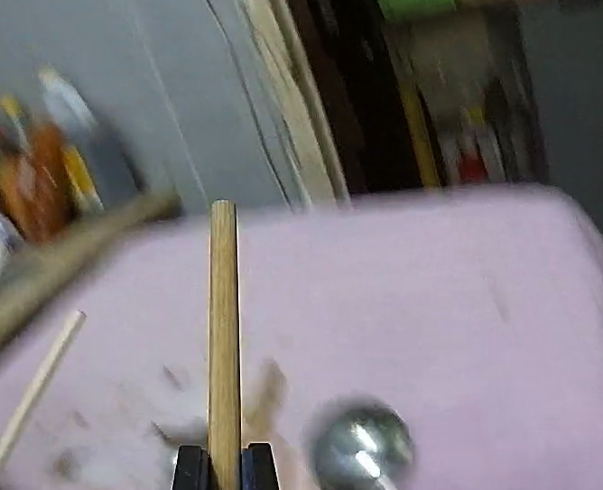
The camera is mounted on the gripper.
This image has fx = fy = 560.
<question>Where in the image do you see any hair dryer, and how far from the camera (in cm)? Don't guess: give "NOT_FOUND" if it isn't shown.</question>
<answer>NOT_FOUND</answer>
<question>Which one is closer up, the surface at (412, 35) or the surface at (300, 78)?</question>
<answer>surface at (300, 78)</answer>
<question>Locate a thicker stick and estimate the distance from the camera (cm). Don't guess: give "NOT_FOUND" if it isn't shown.</question>
<answer>(223, 328), 13.4cm</answer>
